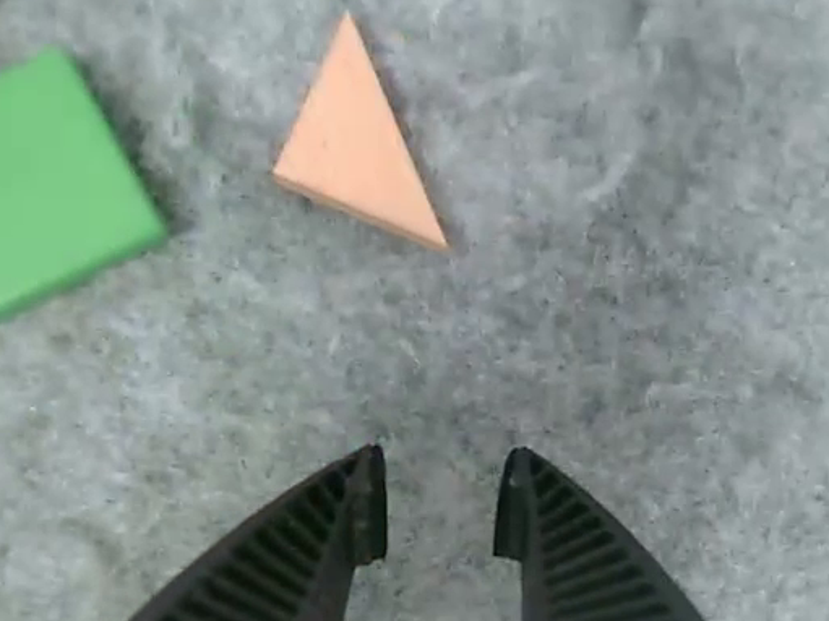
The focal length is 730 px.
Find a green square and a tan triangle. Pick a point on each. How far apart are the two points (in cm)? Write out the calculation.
Green square: at (21, 187), depth ≈ 12.4 cm
Tan triangle: at (357, 141), depth ≈ 13.6 cm
Offset in the image plane ≈ 5.6 cm
Depth offset = 13.6 − 12.4 = 1.2 cm
Distance = √(offset in the image plane² + depth offset²) = √(5.6² + 1.2²) = 5.7 cm
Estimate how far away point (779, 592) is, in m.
0.163
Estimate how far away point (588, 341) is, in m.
0.153
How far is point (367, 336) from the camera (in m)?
0.143
